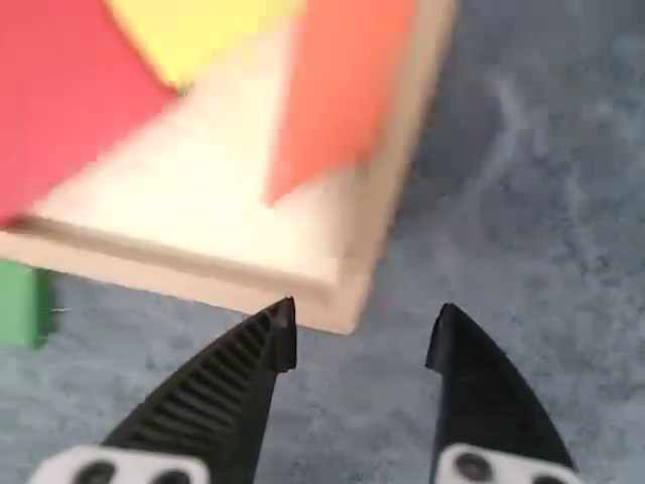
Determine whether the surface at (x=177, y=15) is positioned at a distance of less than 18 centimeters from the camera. Yes
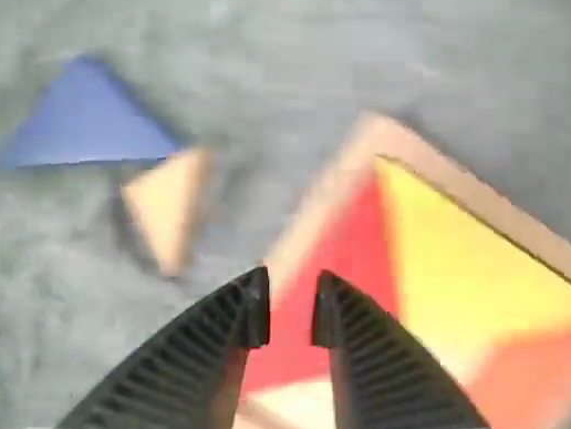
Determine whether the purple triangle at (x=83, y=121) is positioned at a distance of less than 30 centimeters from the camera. Yes
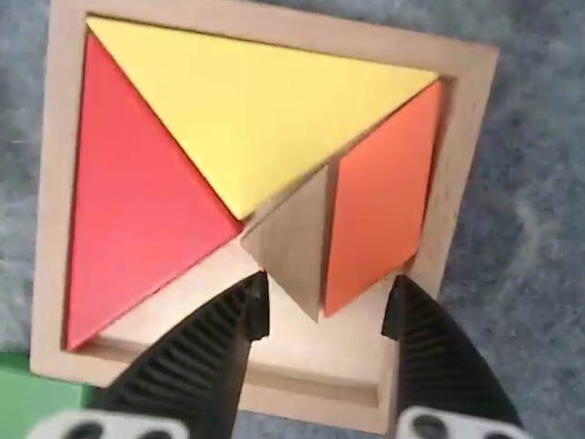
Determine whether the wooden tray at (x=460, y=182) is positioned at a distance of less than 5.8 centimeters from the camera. No
